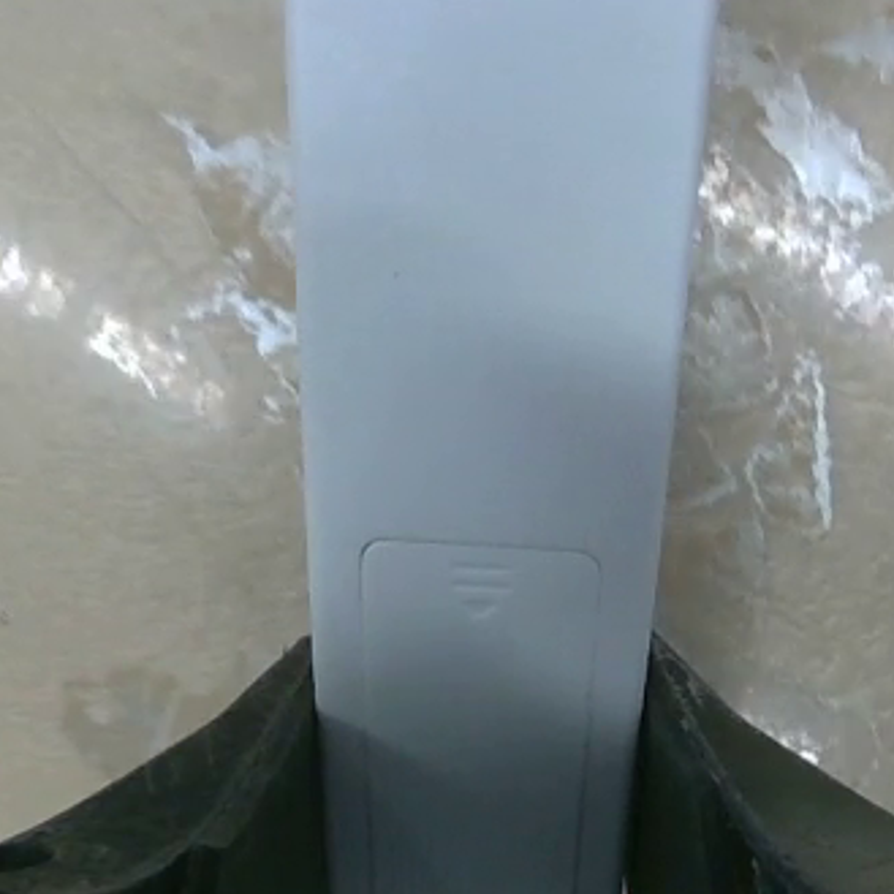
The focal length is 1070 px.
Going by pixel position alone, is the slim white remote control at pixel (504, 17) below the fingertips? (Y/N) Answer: N.
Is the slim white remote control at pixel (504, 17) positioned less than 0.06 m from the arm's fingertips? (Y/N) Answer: N.
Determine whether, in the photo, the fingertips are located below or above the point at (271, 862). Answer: Above.
